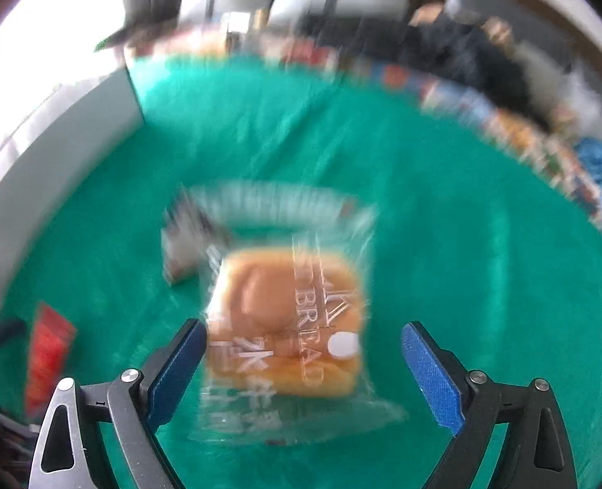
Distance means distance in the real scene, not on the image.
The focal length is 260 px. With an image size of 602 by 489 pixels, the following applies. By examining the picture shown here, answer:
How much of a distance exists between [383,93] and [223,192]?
10.36 inches

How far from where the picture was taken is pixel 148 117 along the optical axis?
272 mm

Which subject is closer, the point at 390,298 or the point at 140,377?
the point at 140,377

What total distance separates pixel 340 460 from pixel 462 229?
0.201 meters

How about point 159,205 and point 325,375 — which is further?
point 159,205

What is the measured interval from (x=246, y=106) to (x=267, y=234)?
184mm

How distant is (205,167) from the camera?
219mm

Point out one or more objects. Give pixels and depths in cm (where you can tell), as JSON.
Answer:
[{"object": "white packet", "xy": [181, 246], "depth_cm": 14.5}, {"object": "bread", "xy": [285, 321], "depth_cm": 11.4}, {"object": "red packet", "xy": [48, 363]}]

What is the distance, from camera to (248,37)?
0.588 metres

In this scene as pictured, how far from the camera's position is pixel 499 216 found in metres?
0.200

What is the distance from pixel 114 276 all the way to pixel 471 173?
1.175 ft

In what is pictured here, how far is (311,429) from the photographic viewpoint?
0.398 feet

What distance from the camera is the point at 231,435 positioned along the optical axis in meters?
0.117

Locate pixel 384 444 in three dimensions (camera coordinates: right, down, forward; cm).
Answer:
(5.1, 12.2, 11.5)

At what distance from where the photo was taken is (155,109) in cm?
28.1

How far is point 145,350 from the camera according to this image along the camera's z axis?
14.0 cm

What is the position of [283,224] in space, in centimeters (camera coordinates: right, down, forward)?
(-1.3, -1.5, 18.9)

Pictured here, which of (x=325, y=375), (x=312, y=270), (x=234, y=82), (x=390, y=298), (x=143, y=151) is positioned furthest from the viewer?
(x=234, y=82)
